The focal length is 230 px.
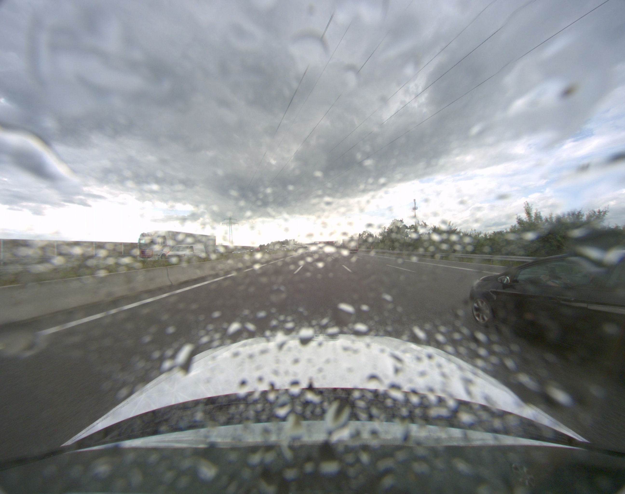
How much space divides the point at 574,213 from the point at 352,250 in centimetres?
3844

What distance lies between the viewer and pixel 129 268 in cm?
970

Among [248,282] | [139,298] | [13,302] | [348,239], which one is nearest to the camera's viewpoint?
[13,302]

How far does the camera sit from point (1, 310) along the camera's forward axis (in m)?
4.74

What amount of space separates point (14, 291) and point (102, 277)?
2.04m

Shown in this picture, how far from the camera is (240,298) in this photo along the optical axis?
281 inches

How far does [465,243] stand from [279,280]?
111 feet

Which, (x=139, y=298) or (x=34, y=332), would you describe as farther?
(x=139, y=298)

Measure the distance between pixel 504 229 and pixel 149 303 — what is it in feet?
108

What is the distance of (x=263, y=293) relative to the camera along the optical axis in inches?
315

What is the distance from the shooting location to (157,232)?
30.0 m

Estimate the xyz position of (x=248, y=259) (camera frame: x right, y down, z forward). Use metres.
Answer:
(-6.21, 1.27, 21.31)

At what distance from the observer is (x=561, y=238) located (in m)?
18.9

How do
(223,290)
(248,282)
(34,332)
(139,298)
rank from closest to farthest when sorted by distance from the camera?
1. (34,332)
2. (139,298)
3. (223,290)
4. (248,282)

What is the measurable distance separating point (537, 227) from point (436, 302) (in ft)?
67.6

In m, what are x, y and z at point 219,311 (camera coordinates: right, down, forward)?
(-2.42, 1.60, 5.81)

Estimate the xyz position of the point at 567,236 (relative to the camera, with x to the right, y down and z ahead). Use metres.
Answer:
(19.82, -0.68, 18.47)

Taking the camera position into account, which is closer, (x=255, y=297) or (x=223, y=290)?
(x=255, y=297)

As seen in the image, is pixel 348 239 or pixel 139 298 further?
pixel 348 239

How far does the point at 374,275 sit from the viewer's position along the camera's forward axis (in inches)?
481

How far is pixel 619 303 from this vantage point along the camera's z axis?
2420mm

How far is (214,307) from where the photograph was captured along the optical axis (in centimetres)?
605

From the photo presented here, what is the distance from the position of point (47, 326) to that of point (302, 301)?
5.39 m
